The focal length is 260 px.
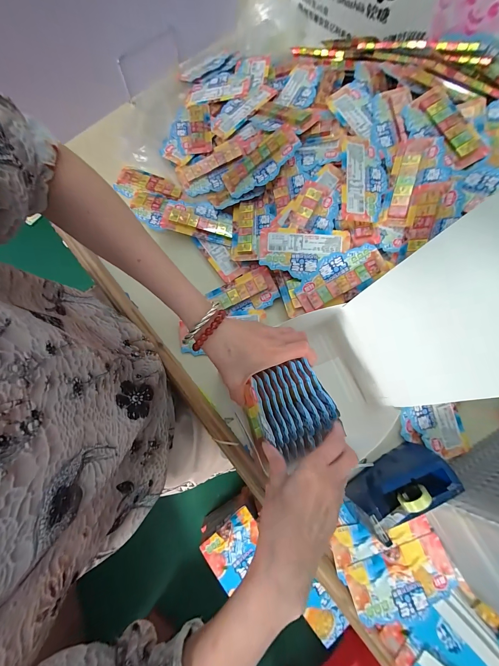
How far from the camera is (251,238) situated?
0.47 m

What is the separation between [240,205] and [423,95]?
336mm

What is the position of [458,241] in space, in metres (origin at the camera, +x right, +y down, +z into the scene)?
(0.184, -0.080, 0.231)

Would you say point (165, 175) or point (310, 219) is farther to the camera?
point (165, 175)

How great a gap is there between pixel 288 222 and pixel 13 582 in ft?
1.65

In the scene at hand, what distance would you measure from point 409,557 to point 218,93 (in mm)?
890

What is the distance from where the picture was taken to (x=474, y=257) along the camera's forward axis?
229 mm

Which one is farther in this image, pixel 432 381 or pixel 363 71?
pixel 363 71

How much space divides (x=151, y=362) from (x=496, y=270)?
405 millimetres

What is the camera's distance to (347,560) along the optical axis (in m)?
0.36

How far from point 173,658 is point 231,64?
3.114 ft

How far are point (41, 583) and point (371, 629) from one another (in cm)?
39.0

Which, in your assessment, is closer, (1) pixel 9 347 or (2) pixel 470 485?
(1) pixel 9 347

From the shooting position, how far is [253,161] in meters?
0.48

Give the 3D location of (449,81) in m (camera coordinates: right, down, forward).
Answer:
(0.329, -0.413, 0.431)

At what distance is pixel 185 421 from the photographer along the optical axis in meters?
0.47

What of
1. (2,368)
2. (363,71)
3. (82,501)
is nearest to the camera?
(2,368)

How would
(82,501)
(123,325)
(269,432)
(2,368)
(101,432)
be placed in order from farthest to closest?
(123,325)
(269,432)
(101,432)
(82,501)
(2,368)

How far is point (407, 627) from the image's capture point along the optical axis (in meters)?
0.34

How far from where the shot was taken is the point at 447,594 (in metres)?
0.35

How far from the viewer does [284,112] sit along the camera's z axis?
48.2 centimetres

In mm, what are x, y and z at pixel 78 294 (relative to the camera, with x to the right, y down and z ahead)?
(-270, -61, 414)

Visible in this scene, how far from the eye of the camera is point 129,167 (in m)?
0.52
